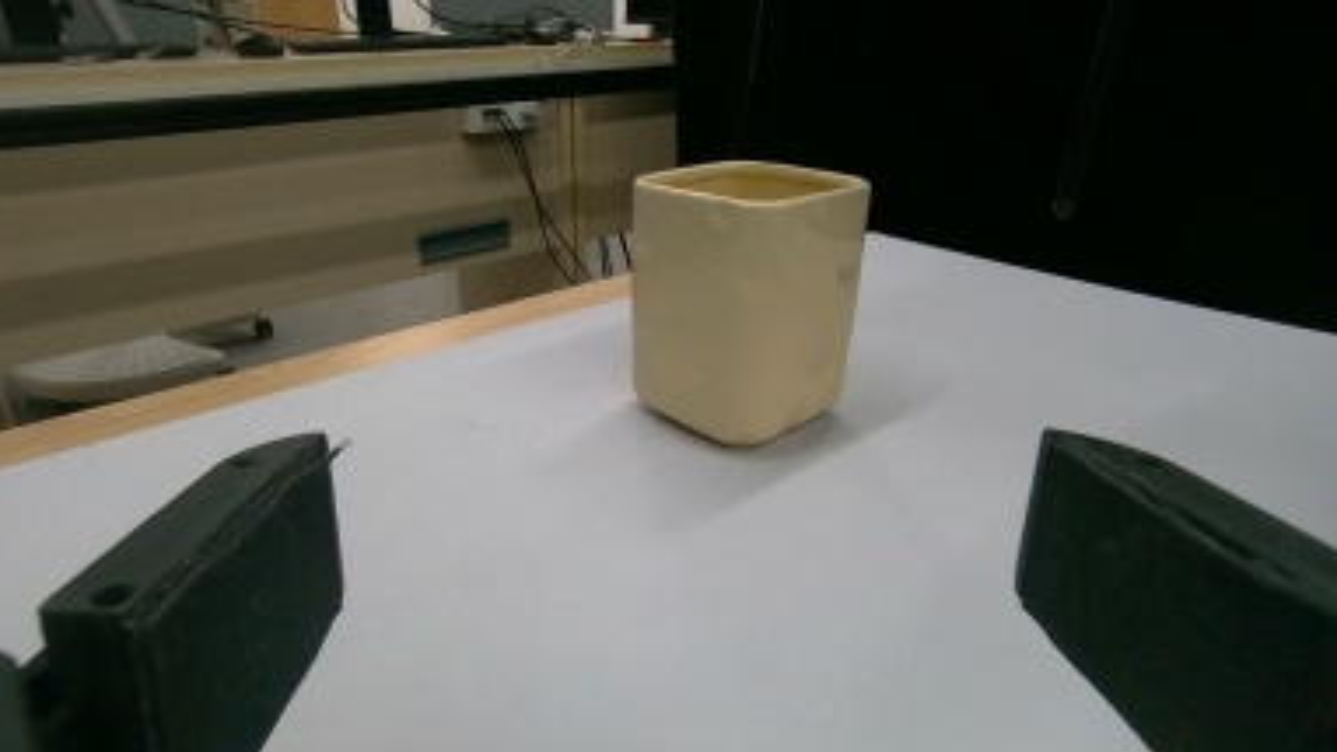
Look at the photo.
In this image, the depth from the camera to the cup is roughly 29 cm.
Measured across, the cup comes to 10 cm.
